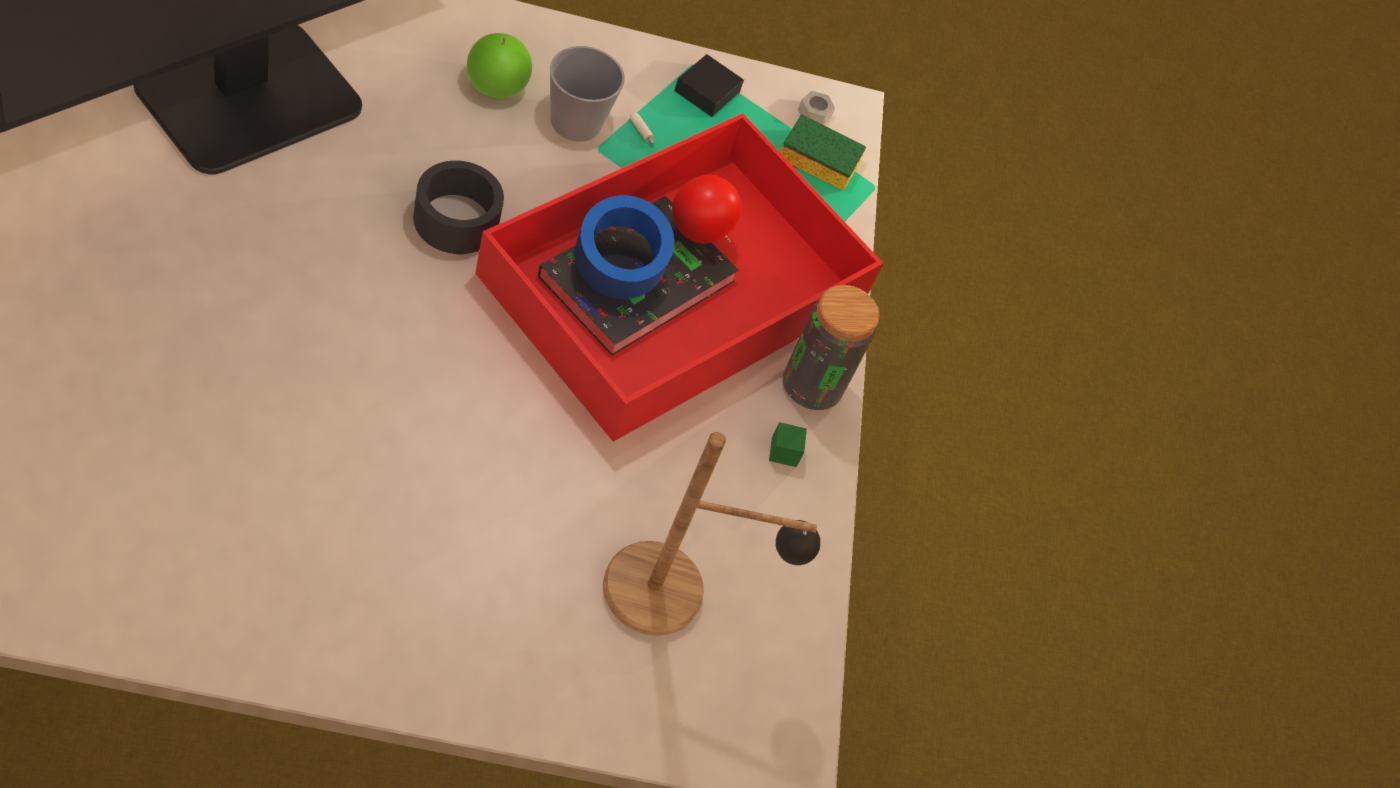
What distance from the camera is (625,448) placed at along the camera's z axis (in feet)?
5.919

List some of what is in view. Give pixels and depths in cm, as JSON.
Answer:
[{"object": "box", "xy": [709, 85], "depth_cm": 210.2}]

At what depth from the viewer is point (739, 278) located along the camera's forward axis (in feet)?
6.453

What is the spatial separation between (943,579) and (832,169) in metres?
0.892

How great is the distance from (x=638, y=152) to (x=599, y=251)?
191 millimetres

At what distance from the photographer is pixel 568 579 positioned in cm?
170.1

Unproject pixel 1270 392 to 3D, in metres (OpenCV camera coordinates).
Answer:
(1.051, -0.003, 3.093)

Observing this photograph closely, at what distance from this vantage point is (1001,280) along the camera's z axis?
122.04 inches

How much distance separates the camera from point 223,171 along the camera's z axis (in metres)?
1.887

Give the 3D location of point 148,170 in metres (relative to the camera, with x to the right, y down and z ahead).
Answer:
(-0.614, -0.249, 1.869)

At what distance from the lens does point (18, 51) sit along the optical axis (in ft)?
5.465

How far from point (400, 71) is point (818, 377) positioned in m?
0.649

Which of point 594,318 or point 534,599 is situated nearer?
point 534,599

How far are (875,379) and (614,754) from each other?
1.403m

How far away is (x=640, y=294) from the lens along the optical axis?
6.183 feet

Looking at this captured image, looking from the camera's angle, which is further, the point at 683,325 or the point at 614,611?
the point at 683,325

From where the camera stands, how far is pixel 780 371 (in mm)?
1908

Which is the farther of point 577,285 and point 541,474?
point 577,285
